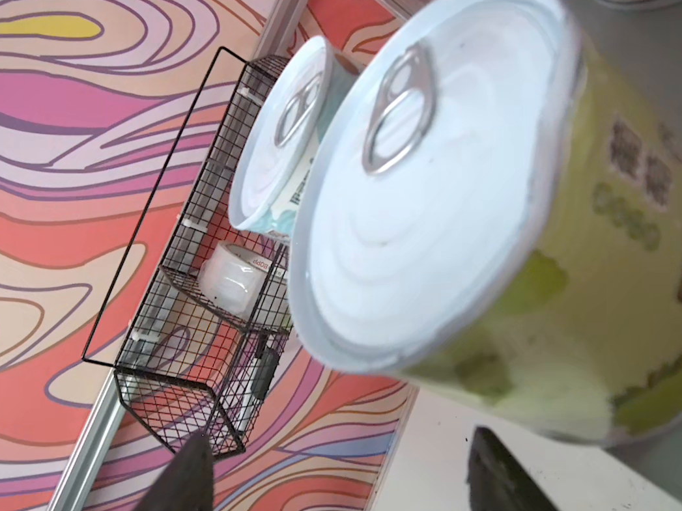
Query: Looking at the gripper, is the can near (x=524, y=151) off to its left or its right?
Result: Right.
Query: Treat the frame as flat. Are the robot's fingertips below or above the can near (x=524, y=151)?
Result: Below.
